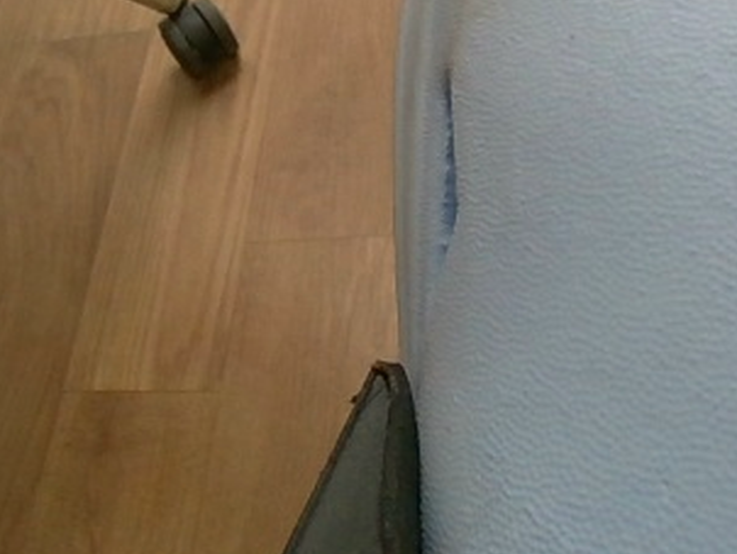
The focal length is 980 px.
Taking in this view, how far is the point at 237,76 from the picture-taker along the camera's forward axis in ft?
2.31

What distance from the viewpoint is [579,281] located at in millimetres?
69

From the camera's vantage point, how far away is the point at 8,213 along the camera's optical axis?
699 mm

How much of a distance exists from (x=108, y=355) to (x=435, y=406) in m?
0.58

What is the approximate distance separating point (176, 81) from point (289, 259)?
0.19 metres

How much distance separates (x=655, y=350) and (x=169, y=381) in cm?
56.1

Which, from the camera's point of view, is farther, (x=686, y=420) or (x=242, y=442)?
(x=242, y=442)

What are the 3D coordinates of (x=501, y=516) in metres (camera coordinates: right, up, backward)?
(0.009, -0.016, -0.067)

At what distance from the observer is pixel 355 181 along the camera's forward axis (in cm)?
63.6

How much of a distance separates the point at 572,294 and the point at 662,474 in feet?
0.04

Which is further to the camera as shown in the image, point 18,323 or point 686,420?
point 18,323

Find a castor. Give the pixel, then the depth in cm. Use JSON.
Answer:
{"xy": [196, 35], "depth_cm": 67.6}

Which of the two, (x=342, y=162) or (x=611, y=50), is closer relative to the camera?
(x=611, y=50)

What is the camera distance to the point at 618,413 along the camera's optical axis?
2.55 inches

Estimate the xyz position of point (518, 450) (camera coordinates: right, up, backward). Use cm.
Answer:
(1.0, -1.2, -6.8)

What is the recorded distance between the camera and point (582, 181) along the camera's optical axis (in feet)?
0.23

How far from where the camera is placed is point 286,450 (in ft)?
1.86

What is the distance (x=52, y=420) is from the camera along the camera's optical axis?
0.62 m
